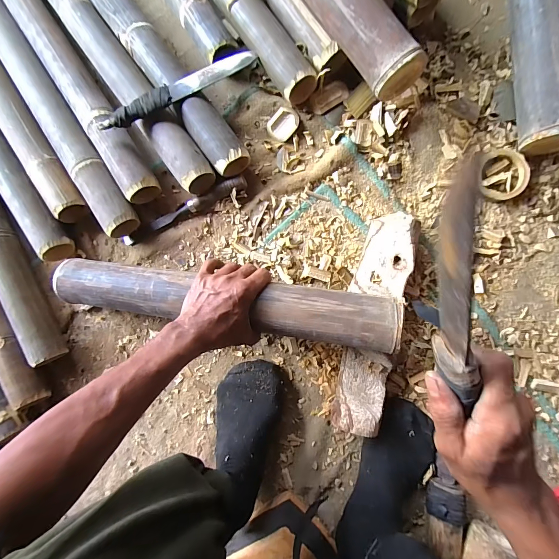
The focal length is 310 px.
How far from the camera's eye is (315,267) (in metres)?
0.524

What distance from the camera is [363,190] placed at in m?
0.525

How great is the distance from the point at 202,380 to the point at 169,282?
0.189 m

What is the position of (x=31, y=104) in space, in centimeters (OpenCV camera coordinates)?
(-43.2, -30.6, 54.5)

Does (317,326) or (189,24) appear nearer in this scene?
(317,326)

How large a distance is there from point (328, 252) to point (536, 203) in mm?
331

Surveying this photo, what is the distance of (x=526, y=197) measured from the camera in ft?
1.610

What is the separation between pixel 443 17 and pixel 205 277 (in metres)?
0.588

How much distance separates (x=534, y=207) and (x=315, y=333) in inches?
15.87

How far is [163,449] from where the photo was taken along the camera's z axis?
543 mm

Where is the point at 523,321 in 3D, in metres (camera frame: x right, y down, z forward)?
(0.384, 0.067, 0.491)

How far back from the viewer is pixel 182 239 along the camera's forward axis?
558 mm

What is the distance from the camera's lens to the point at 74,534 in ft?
0.525

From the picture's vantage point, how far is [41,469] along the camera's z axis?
10.22 inches

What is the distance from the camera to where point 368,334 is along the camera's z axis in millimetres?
408

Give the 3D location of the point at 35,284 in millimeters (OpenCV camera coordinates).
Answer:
(-440, 8, 563)

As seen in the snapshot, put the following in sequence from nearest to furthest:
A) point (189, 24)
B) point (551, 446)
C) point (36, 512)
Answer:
point (36, 512), point (551, 446), point (189, 24)

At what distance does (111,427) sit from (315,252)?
36.8cm

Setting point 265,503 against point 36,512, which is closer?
point 36,512

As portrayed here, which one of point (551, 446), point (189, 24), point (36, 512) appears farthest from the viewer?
point (189, 24)

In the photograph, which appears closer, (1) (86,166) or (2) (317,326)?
(2) (317,326)

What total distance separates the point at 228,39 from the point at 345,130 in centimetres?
24.2

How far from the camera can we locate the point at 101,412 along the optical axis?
305 mm
